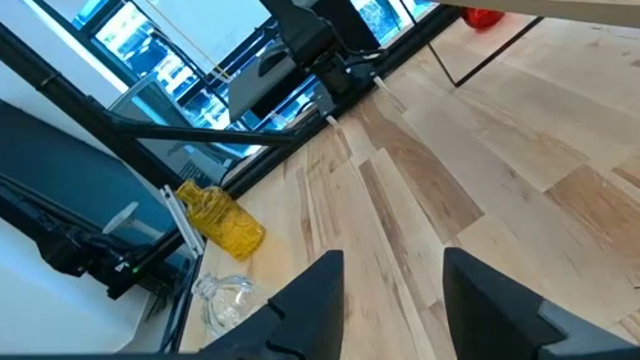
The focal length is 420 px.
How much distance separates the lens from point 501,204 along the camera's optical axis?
1.093ft

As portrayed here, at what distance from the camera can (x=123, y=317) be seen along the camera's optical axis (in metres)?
3.176

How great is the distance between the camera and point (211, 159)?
212.7 centimetres

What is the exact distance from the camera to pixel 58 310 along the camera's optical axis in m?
2.870

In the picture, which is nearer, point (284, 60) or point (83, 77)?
point (284, 60)

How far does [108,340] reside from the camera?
10.060 feet

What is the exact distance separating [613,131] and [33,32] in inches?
150.69

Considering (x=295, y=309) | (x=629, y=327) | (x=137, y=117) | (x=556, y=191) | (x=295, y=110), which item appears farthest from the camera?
(x=137, y=117)

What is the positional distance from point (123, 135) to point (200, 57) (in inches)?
114.56

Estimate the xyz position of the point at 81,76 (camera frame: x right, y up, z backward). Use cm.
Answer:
(-178.6, 77.7, -330.0)

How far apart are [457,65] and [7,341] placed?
3.401m

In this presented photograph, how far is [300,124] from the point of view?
2.632ft

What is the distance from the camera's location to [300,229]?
0.550m

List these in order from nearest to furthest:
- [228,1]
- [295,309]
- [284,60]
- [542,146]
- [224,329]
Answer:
[295,309]
[542,146]
[224,329]
[284,60]
[228,1]

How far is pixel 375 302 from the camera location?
1.160 ft

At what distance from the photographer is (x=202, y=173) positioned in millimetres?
2000

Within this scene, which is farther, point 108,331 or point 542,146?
point 108,331

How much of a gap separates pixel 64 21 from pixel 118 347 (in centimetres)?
251.4

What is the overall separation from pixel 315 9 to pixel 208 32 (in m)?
2.522

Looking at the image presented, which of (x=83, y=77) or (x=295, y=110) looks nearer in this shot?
(x=295, y=110)

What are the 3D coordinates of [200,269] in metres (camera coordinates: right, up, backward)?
(-0.193, -0.146, -0.689)

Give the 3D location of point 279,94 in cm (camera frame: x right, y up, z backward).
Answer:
(-10.4, 22.7, -112.6)

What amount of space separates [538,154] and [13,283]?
326.6cm
